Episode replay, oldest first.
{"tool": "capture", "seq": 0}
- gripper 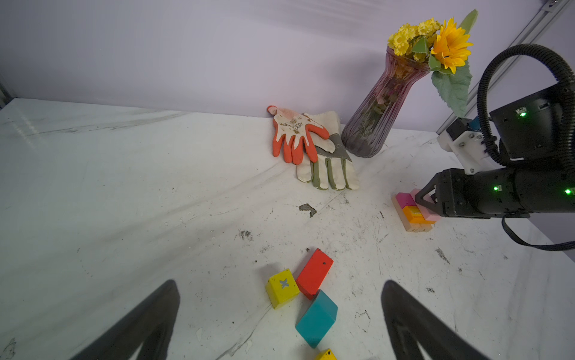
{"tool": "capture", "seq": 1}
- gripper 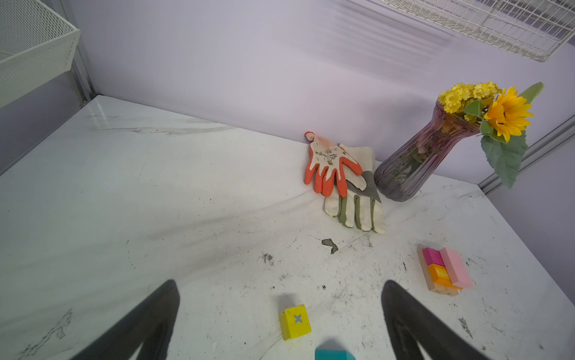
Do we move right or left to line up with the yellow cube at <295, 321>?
right

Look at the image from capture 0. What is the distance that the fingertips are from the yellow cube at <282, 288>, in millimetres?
roughly 166 mm

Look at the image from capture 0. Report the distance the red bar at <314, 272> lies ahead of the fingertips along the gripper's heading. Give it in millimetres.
roughly 133 mm

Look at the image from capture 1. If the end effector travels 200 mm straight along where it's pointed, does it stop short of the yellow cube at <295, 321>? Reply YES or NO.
NO

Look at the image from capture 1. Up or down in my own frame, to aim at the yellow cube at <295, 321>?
down

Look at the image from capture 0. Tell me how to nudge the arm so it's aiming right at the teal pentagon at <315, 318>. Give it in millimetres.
42 mm to the right, 159 mm down

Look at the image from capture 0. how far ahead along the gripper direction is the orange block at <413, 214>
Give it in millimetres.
roughly 245 mm

